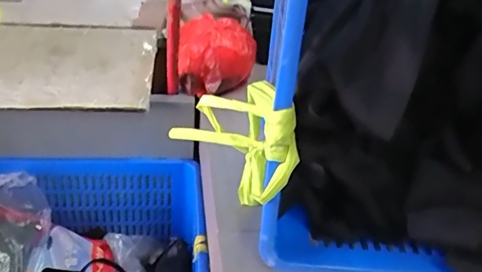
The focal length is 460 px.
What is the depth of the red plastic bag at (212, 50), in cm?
98.6
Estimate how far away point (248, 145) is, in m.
0.467
